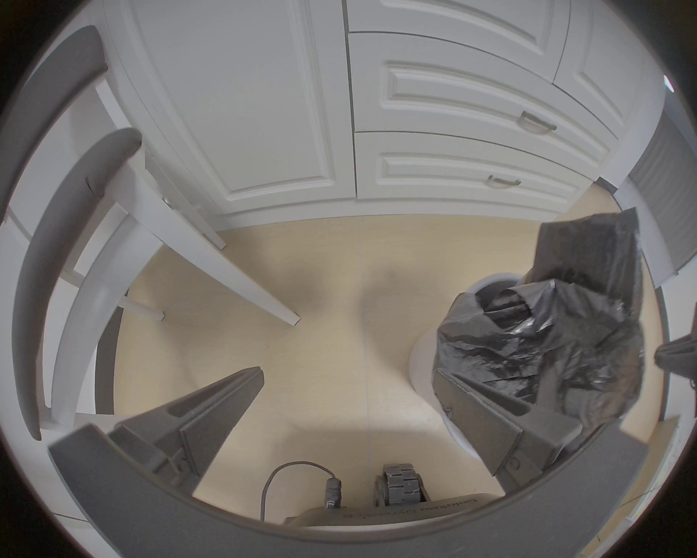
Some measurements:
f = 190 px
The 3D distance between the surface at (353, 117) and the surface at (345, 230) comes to 0.30 m.
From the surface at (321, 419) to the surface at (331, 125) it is 0.59 m.
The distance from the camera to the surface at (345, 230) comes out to 0.53 m.
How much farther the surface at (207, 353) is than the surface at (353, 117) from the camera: 0.13 m.
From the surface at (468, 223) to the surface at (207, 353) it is 0.85 m.
